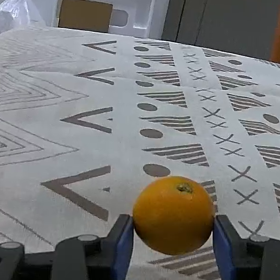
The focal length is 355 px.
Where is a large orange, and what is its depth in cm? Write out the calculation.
Location: (173, 207)
Edges: (161, 253), (186, 177)
Span in pixels = sqrt((186 - 161)^2 + (253 - 177)^2) = 80 px
Actual span ≈ 3.3 cm
Depth = focal length * actual span / span in pixels = 355 * 3.3 / 80 = 14.6 cm
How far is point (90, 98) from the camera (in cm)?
31.1
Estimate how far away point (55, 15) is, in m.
1.515
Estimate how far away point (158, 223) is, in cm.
13.7
